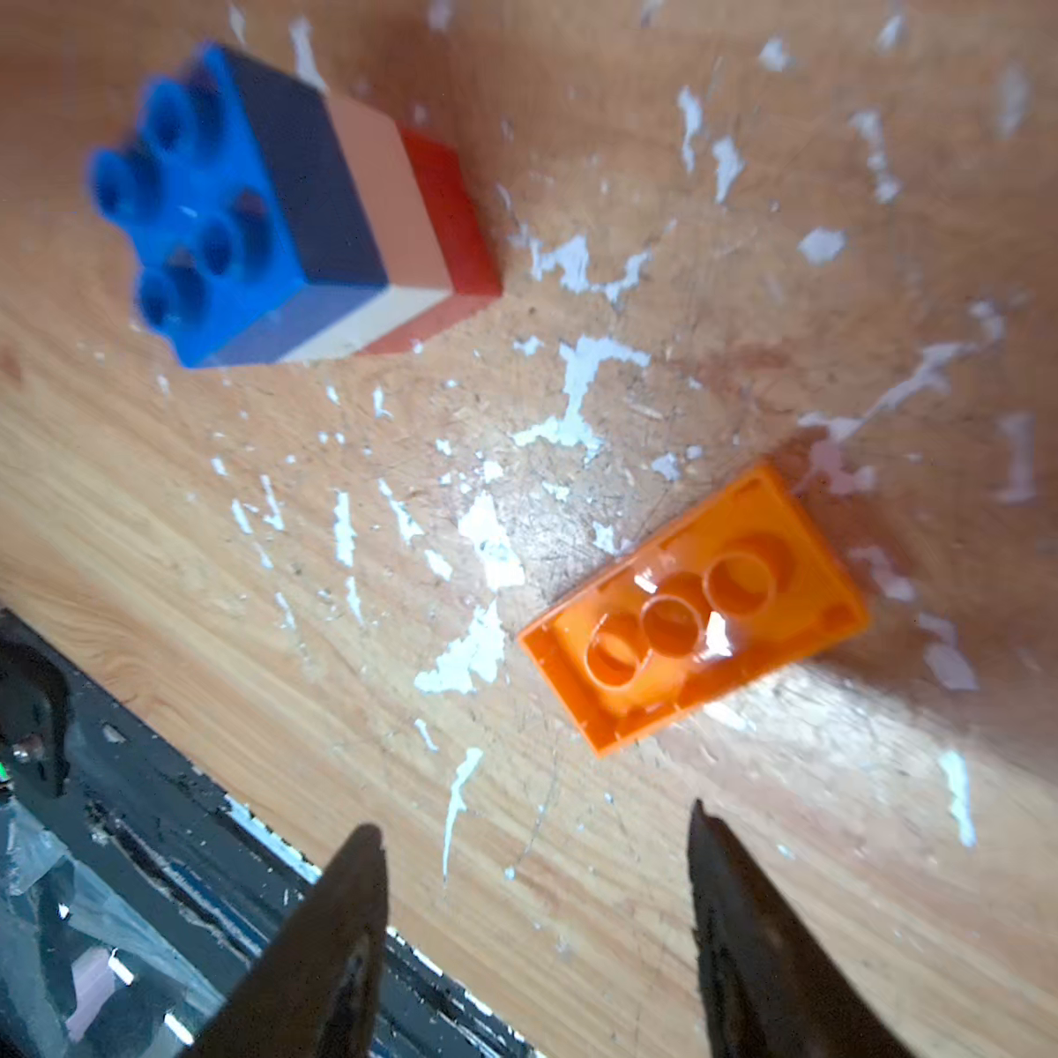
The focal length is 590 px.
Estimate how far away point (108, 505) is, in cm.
21.9
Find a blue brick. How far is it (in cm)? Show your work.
Position in the image: (224, 185)
Opposite edges: (134, 245), (346, 162)
Apparent size = √((346 - 134)² + (245 - 162)²) = 228 px
Actual size ≈ 3.4 cm
Depth = focal length × actual size / apparent size = 590 × 3.4 / 228 = 8.8 cm
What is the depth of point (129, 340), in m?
0.191
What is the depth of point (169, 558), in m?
0.210
